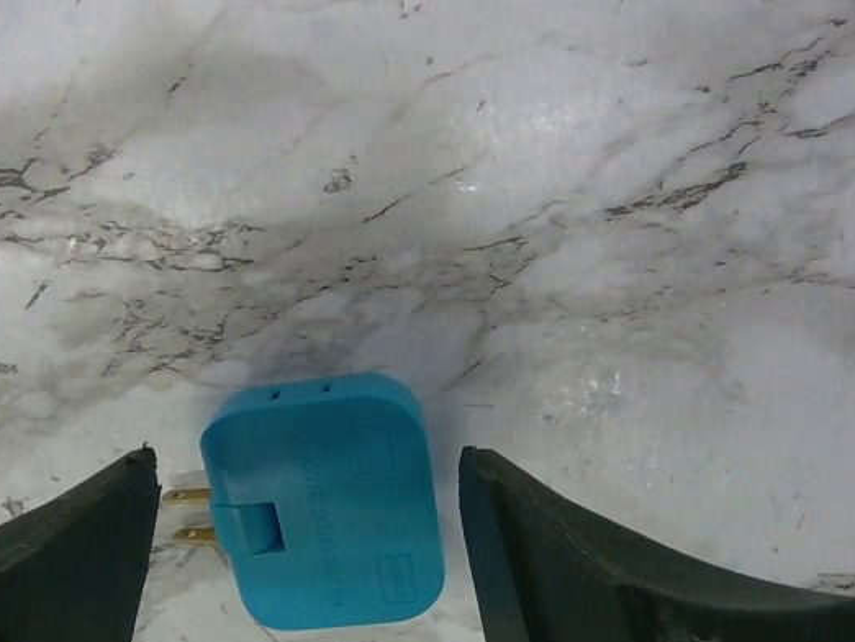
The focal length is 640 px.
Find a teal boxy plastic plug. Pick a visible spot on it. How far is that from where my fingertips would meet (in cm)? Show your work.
Where the fingertips would meet: at (312, 467), depth ≈ 14.9 cm
Teal boxy plastic plug: at (316, 464), depth ≈ 15.5 cm
Ahead = object depth - fingertip depth = 15.5 - 14.9 = 0.6 cm
Right of the fingertips ≈ 0.1 cm
Down from the fingertips ≈ 0.0 cm
Distance = √(ahead² + right² + down²) = √(0.6² + 0.1² + 0.0²) = 0.6 cm
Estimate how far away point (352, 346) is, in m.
0.161
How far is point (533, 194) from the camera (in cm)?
14.6
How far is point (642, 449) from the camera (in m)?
0.164
